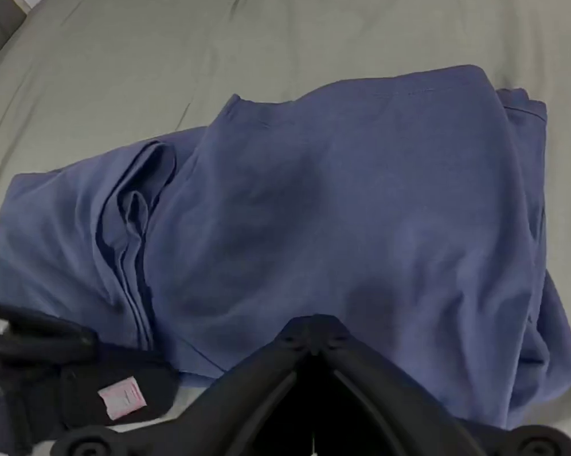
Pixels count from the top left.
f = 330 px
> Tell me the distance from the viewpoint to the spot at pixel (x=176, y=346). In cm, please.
About 19.2 centimetres from the camera.
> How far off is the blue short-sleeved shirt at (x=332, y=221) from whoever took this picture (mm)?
Somewhere near 173 millimetres.
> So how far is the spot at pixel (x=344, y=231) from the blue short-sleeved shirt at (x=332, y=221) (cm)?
roughly 0.9 centimetres
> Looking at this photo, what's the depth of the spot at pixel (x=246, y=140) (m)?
The camera is 0.205 metres from the spot at pixel (x=246, y=140).
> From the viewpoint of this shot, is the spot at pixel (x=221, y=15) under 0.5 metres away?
Yes
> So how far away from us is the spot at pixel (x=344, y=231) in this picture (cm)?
16.9 centimetres from the camera.
